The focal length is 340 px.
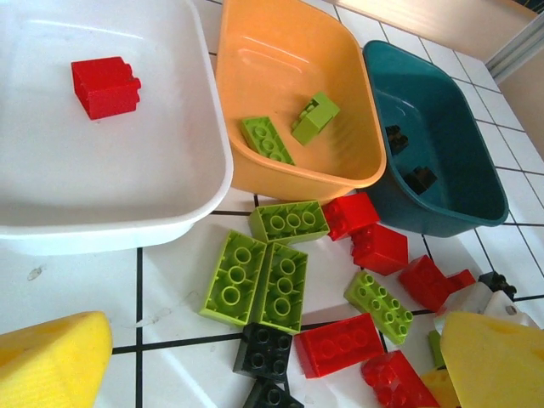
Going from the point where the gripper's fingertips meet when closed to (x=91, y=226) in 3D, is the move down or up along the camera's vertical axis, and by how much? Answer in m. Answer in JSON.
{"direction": "up", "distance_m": 0.023}

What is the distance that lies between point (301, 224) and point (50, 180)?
195 millimetres

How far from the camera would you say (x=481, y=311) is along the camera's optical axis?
19.3 cm

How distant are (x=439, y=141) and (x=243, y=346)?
1.255 ft

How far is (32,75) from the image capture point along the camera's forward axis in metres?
0.27

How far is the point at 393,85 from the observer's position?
467 millimetres

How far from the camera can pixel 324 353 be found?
242mm

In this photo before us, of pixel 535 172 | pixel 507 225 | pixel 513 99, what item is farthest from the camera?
pixel 513 99

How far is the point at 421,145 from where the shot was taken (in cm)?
45.8

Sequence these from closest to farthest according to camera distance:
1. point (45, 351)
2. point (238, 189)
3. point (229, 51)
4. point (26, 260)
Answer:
point (45, 351) < point (26, 260) < point (238, 189) < point (229, 51)

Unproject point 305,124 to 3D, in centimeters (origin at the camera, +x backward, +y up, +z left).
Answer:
(-34.4, 8.3, -3.6)

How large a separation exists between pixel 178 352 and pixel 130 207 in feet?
0.36

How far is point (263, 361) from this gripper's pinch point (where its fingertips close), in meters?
0.14

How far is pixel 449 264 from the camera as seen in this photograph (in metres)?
0.37

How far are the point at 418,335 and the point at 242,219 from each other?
0.642 feet

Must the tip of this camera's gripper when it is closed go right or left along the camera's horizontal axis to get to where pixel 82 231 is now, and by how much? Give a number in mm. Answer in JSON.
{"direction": "left", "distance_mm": 97}

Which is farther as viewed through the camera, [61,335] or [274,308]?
[274,308]

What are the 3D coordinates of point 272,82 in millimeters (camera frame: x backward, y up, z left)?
(-391, 143, -2)

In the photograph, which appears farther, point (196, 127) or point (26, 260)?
point (196, 127)

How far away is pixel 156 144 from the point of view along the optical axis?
0.28m

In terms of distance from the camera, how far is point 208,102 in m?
0.25

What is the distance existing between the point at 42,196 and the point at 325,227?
219 millimetres

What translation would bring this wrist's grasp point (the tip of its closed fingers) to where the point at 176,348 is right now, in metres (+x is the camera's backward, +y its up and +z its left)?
(-0.130, -0.061, 0.064)

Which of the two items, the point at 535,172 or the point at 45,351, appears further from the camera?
the point at 535,172

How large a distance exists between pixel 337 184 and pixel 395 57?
0.27 m

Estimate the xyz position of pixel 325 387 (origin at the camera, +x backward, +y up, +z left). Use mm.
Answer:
(-252, -137, -41)

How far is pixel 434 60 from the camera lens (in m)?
0.62
